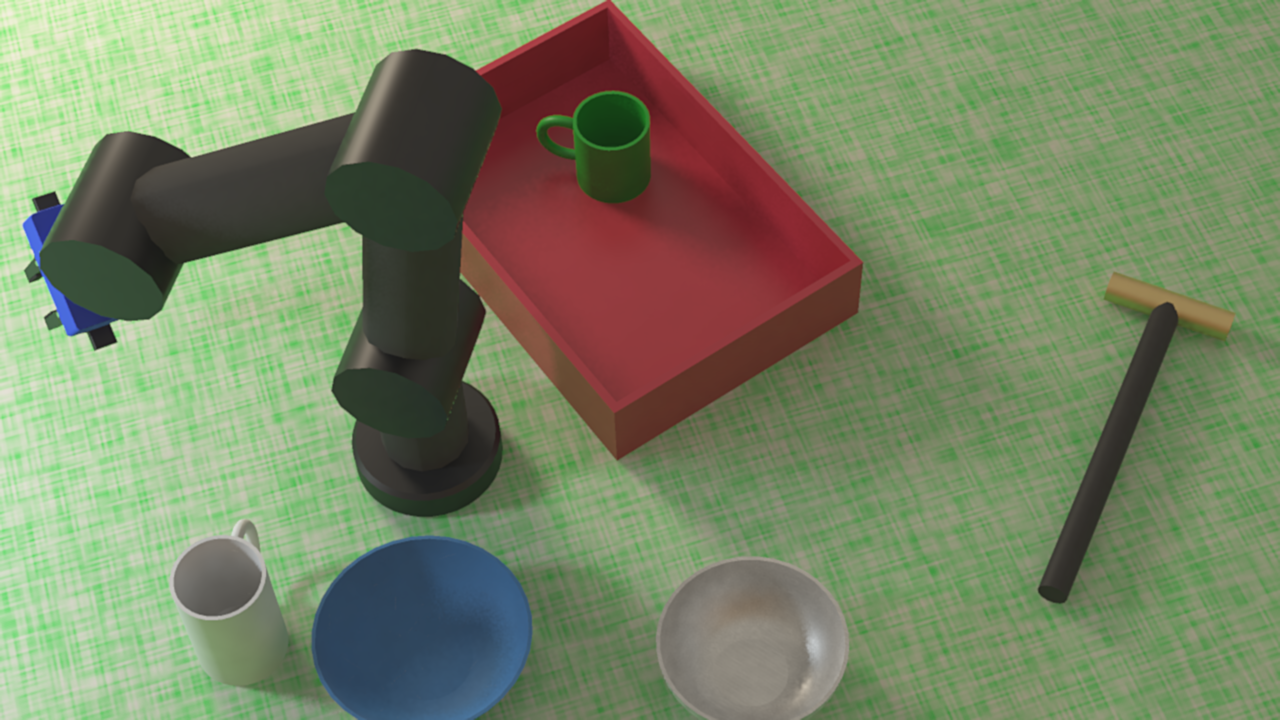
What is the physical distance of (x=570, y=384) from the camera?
1.891m

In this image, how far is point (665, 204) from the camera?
203.8cm

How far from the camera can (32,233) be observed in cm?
173.3

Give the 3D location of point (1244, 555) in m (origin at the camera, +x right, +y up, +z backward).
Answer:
(0.494, -0.160, -1.825)

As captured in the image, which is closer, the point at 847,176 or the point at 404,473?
the point at 404,473

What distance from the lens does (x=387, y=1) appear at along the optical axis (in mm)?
2191

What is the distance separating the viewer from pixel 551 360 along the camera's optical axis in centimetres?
190.2

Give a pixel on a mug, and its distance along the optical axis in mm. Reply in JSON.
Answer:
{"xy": [606, 145], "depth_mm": 2073}

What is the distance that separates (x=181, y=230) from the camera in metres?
1.585

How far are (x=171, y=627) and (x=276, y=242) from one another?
0.393 metres

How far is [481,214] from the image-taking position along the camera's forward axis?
2036 millimetres

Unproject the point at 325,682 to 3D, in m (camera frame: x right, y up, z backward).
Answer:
(-0.243, -0.249, -1.723)

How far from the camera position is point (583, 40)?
2.093m

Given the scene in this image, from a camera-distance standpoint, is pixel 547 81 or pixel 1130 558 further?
pixel 547 81

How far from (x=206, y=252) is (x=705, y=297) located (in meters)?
0.527

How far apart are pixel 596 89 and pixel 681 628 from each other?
590 mm

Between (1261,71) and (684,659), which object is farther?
(1261,71)

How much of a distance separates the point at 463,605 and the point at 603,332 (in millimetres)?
293
